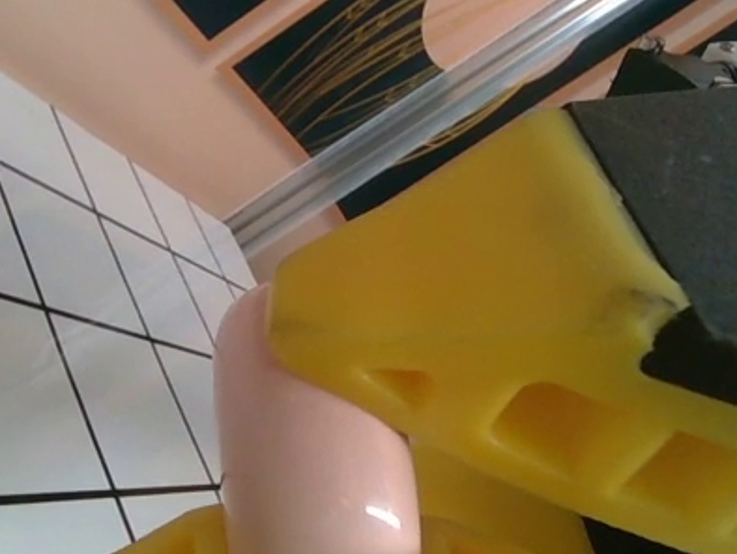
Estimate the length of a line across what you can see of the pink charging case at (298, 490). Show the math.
Actual size ≈ 2.0 cm
Opposite edges: (222, 500), (415, 477)
Size in the image = sqrt((415 - 222)^2 + (500 - 477)^2) = 194 px
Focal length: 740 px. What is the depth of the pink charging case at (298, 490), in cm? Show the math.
Depth = focal length * actual size / size in the image = 740 * 2.0 / 194 = 7.6 cm
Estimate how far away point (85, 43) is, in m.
0.543
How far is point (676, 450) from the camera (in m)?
0.069
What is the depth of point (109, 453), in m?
0.349
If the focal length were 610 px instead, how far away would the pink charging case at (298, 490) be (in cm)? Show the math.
Depth = focal length * actual size / size in the image = 610 * 2.0 / 194 = 6.3 cm
